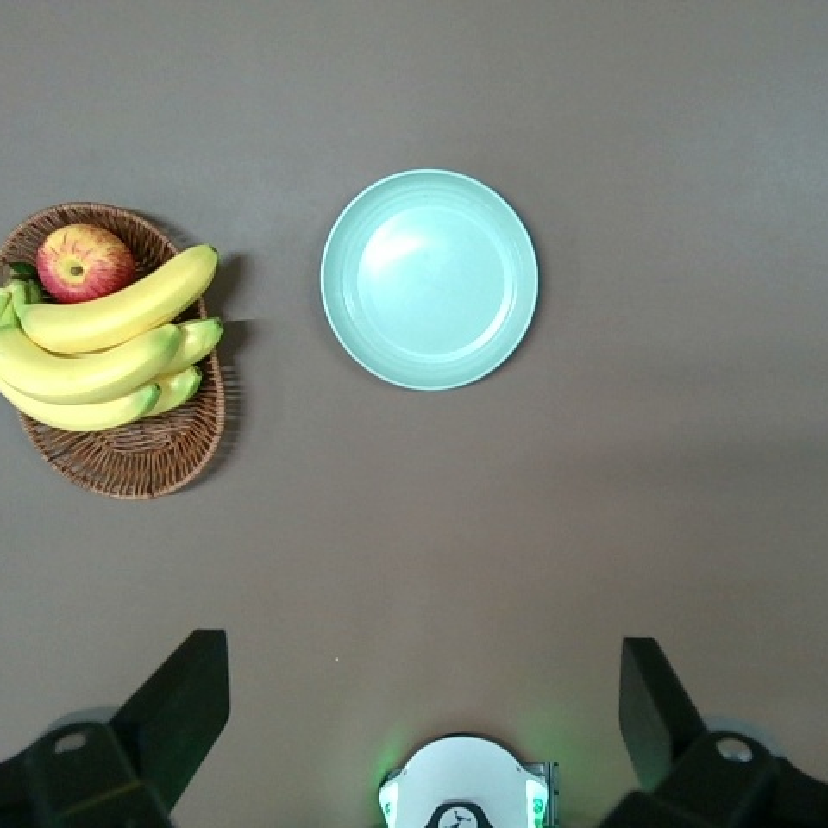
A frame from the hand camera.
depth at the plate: 63.0 cm
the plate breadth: 20.0 cm
